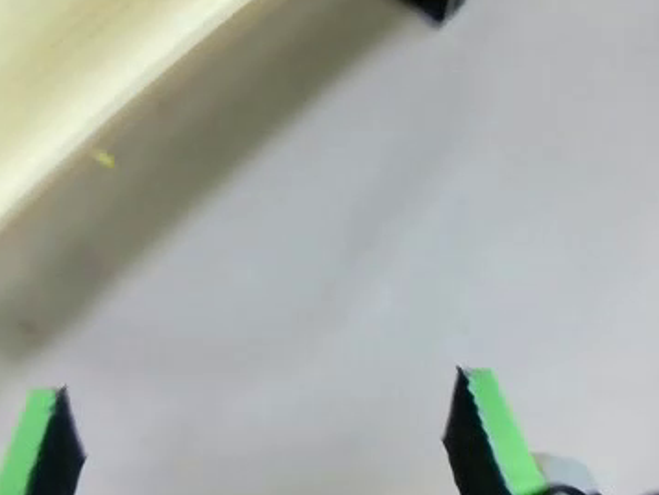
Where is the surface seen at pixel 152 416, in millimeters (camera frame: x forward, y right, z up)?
(338, -92, -90)

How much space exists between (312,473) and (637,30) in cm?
33.3

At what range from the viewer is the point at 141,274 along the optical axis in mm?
352

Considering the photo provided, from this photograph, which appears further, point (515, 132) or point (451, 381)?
point (515, 132)

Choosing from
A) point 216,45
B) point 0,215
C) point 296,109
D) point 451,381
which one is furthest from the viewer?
point 296,109

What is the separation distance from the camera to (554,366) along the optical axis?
347 millimetres

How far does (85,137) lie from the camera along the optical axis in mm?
199

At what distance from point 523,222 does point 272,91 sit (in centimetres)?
15.9

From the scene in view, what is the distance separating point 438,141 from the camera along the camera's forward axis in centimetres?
36.9

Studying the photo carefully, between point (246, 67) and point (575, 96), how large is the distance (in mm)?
196

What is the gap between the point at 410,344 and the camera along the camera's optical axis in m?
0.35

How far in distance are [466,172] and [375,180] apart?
5.1cm

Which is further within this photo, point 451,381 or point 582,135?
point 582,135

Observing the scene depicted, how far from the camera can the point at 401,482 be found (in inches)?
13.16

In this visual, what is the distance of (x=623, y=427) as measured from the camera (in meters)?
0.34

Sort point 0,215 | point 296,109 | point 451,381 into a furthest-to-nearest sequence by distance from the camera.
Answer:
point 296,109 → point 451,381 → point 0,215

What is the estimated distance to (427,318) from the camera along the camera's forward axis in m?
0.35

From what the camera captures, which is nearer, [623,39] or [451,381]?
[451,381]

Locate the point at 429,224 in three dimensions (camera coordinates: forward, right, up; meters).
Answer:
(0.361, 0.054, 0.012)

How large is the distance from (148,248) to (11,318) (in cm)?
8.9

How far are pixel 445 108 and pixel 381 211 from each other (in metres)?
0.07

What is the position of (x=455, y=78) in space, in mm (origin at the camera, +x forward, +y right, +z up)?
(377, 74, 97)

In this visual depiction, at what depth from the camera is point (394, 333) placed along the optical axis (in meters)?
0.35
